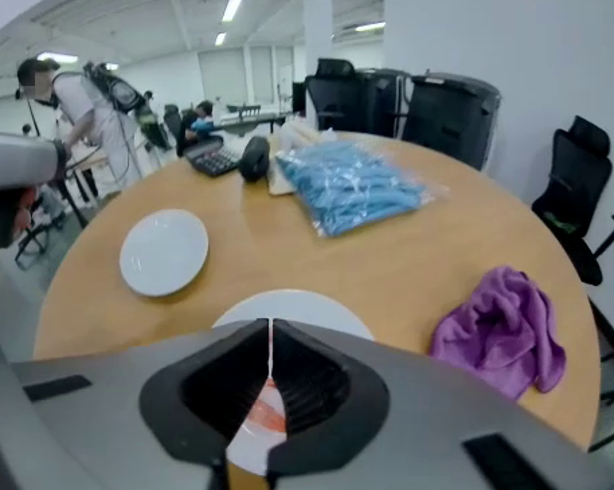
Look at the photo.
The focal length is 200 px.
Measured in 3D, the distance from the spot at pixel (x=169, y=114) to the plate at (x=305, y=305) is 309.3 centimetres.
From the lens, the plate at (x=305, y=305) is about 19.4 centimetres away.
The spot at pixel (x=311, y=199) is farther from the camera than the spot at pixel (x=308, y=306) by 10.9 centimetres.
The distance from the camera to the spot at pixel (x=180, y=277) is 20.7 centimetres.
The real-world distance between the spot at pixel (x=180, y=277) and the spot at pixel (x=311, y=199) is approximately 20.9 centimetres.
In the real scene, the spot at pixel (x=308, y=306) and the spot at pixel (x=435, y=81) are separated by 154.2 centimetres, point to point.
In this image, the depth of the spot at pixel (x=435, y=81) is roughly 95.0 centimetres.
